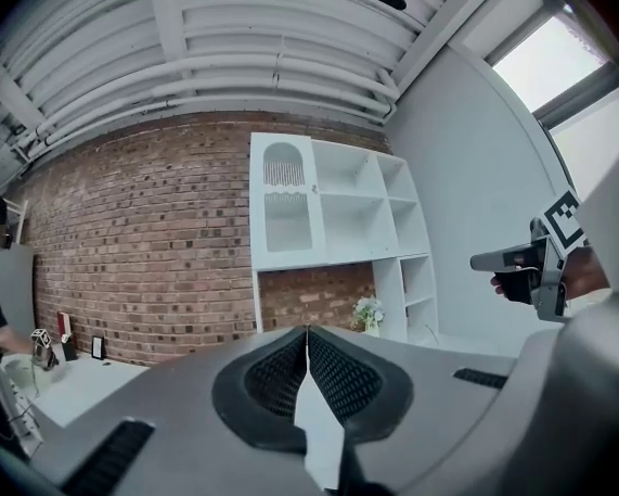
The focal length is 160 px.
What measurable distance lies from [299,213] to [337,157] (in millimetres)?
522

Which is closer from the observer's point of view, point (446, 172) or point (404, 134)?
point (446, 172)

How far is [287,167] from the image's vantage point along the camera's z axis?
2.241 feet

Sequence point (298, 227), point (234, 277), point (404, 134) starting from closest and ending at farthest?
point (298, 227) → point (234, 277) → point (404, 134)

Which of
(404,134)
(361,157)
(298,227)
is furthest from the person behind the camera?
(404,134)

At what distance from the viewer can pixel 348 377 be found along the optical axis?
67 millimetres

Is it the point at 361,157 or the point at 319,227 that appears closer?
the point at 319,227

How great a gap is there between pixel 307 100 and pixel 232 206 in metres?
1.033

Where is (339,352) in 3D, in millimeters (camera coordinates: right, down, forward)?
(16, 53, 75)

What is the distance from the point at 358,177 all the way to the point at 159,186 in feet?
4.293

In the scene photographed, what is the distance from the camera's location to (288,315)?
2.882 feet

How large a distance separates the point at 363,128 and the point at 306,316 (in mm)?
1751

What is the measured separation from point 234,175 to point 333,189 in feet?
2.101

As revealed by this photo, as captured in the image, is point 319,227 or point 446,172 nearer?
point 319,227

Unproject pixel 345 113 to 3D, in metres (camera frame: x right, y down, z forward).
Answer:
(0.343, -1.243, 1.251)

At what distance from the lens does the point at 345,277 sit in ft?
3.338

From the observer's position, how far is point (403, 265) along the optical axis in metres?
1.071

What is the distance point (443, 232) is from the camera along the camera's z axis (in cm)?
105.9

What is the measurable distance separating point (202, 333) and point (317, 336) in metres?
0.954

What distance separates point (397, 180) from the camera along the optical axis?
3.473 feet

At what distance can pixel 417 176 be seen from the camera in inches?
48.20

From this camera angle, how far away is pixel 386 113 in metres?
1.175

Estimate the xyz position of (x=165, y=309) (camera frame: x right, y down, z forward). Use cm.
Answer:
(-78.9, 34.5, 68.6)
